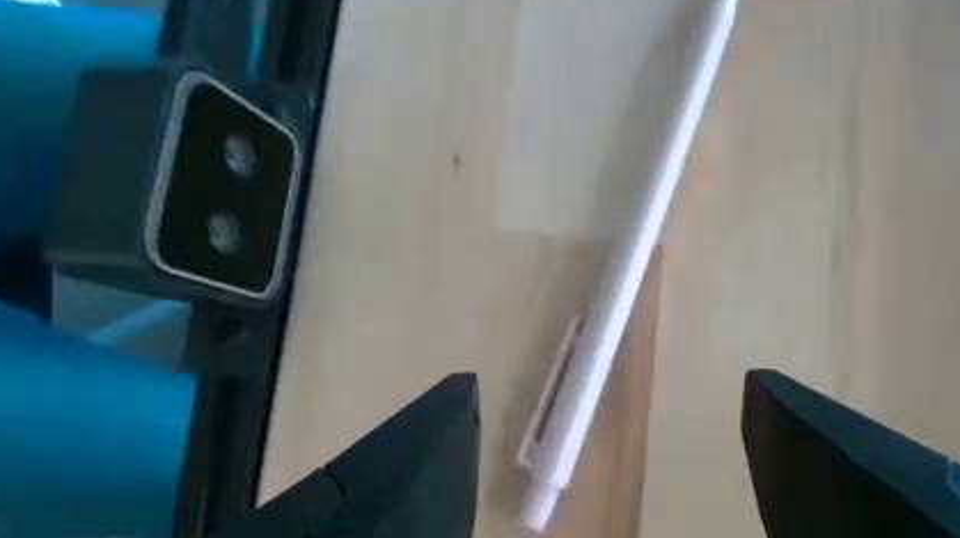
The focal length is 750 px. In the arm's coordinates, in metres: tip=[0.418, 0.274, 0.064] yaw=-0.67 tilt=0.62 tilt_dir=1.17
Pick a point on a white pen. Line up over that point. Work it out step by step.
White pen: pixel (562, 422)
Where the gripper would land: (650, 420)
Error right in the image ≈ -0.021 m
Error up in the image ≈ 0.000 m
Image right, in the arm's axes = (cos(yaw), sin(yaw)) = (cos(-0.67), sin(-0.67)) = (0.784, -0.621)
Image up, in the arm's axes = (-sin(yaw), cos(yaw)) = (0.621, 0.784)
Move = error right × image right + error up × image up = -0.021 × (0.784, -0.621) + 0.000 × (0.621, 0.784) = (-0.016, 0.013) m
New position = tip + move = (0.418, 0.274) + (-0.016, 0.013) = (0.402, 0.287) m
Length of the move = √((-0.016)² + 0.013²) = 0.021 m
Lined up to begin with (within 0.02 m)? 0.021 ≥ 0.02, so no
